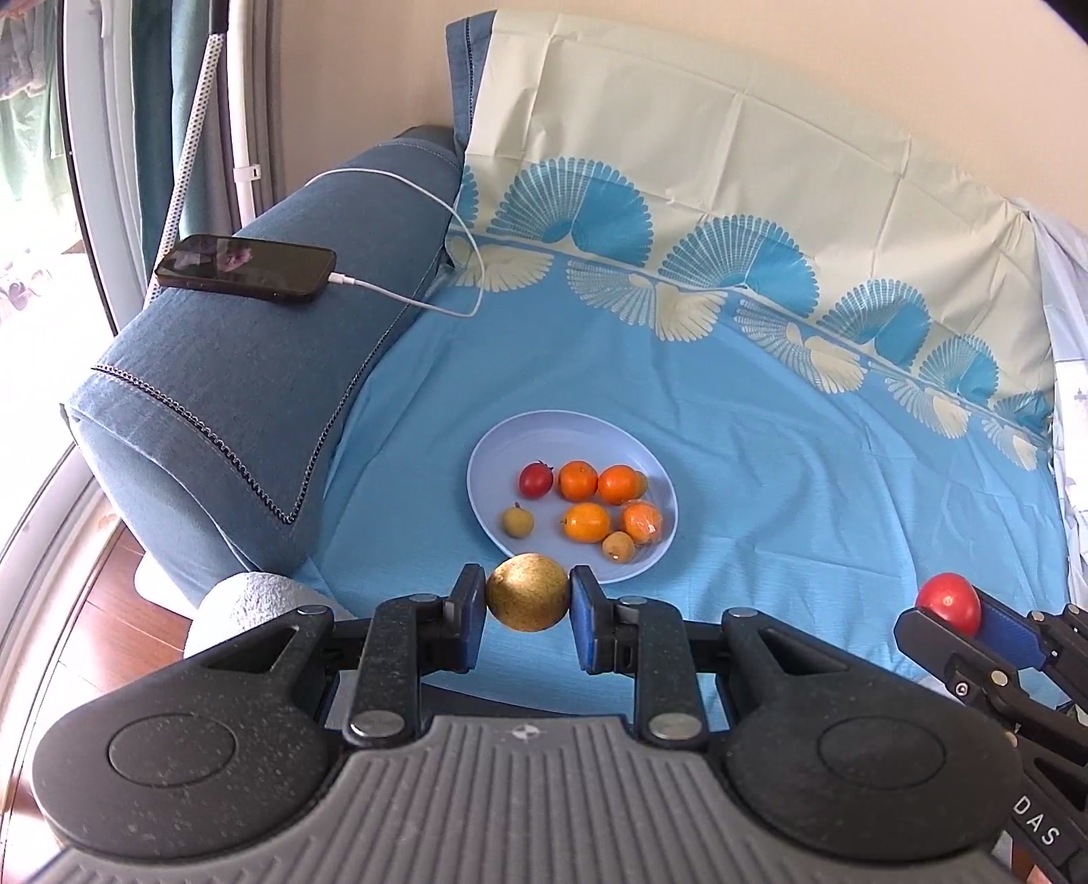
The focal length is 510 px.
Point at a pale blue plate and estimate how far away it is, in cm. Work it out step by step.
Pixel: (553, 437)
Edge pixels: (469, 460), (676, 524)
Size in the image = √((676 - 469)² + (524 - 460)²) = 217 px
Real size ≈ 19.6 cm
Depth = focal length · real size / size in the image = 510 · 19.6 / 217 = 46.1 cm
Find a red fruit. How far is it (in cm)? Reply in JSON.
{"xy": [946, 596], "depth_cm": 12.9}
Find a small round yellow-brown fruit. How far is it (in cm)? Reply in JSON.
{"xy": [527, 587], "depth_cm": 13.5}
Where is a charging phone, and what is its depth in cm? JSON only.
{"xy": [228, 265], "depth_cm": 35.2}
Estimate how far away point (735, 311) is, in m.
0.732
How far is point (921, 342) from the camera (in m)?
0.731
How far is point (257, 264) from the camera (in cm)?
36.2
